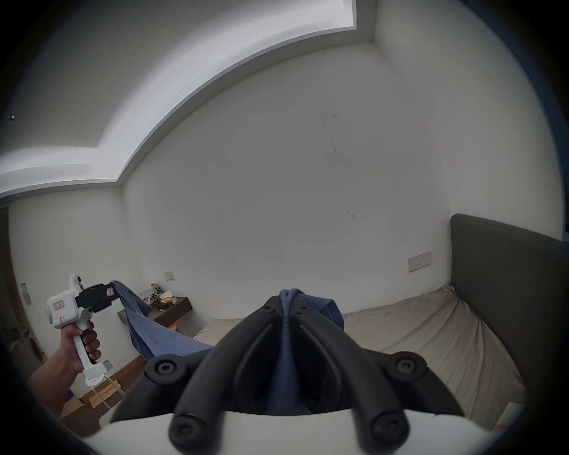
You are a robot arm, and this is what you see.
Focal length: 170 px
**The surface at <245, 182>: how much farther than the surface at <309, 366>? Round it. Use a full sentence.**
Along the optical axis, the surface at <245, 182> is offset behind the surface at <309, 366> by 100 cm.

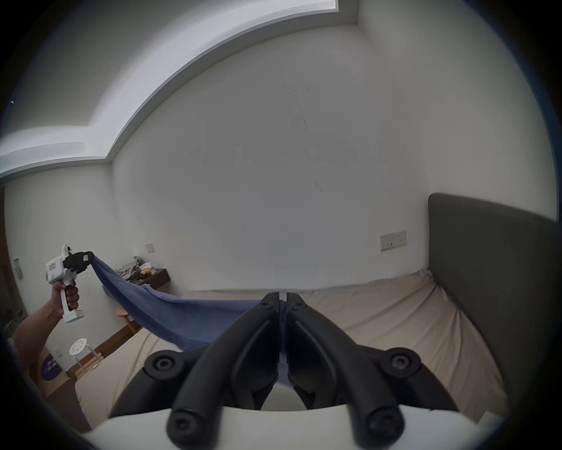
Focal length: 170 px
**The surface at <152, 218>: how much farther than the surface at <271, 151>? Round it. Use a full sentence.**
Along the optical axis, the surface at <152, 218> is offset behind the surface at <271, 151> by 42 cm.

